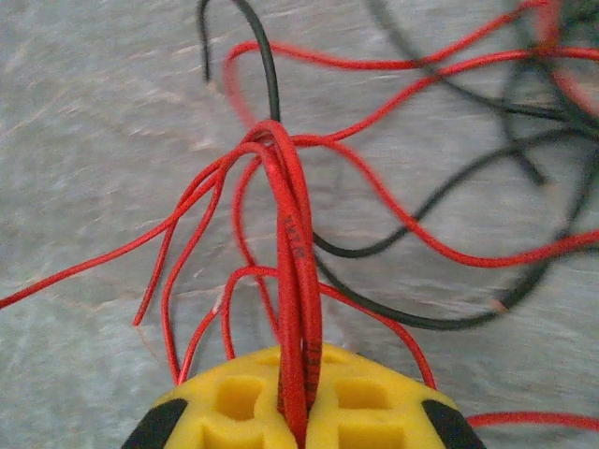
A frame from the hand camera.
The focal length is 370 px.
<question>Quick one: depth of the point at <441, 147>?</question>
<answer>Approx. 14.2 cm.</answer>
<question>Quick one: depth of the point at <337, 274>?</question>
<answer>Approx. 14.8 cm.</answer>
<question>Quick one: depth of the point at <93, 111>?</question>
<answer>Approx. 20.1 cm.</answer>
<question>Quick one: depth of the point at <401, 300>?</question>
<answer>Approx. 13.9 cm.</answer>
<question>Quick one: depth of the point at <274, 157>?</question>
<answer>Approx. 6.9 cm.</answer>
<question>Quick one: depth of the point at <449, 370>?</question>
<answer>Approx. 13.1 cm.</answer>
